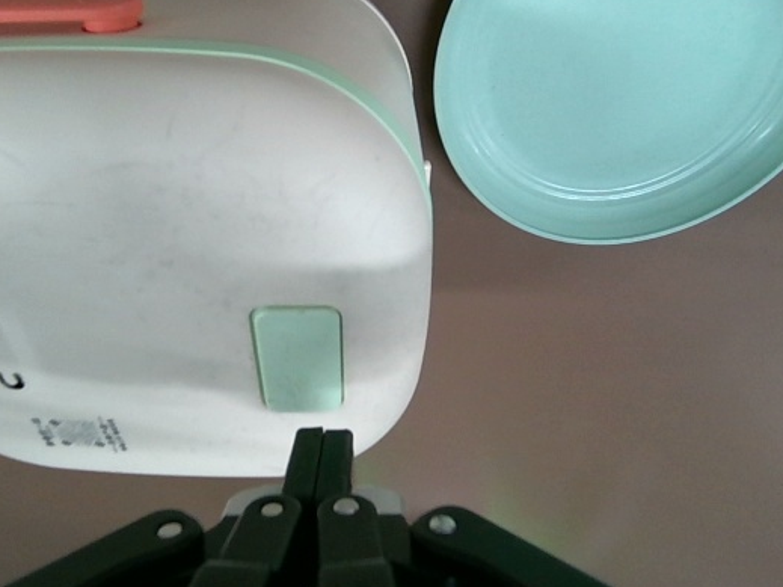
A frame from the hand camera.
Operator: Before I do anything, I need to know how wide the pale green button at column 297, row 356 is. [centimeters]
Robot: around 2.6 centimeters
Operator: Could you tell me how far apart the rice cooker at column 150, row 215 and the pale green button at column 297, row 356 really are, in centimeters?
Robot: around 5.9 centimeters
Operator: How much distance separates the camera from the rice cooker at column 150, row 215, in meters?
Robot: around 0.146 meters
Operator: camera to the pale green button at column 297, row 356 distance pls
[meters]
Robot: around 0.171 meters
